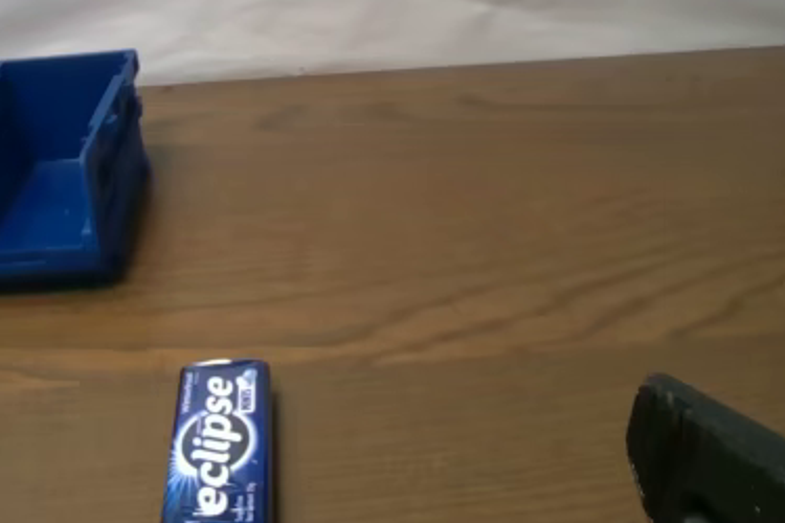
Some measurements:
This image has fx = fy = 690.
Q1. Using the camera on the wrist, should the hand be nudged up or down to point right at the dark blue mint box at [218, 482]?
A1. down

Q2. Operator check: the dark blue mint box at [218, 482] left or right of TCP?
A2. left

Q3. Advance the TCP 4cm along its approach direction: would it remain short of the dark blue mint box at [218, 482]?
A3. yes

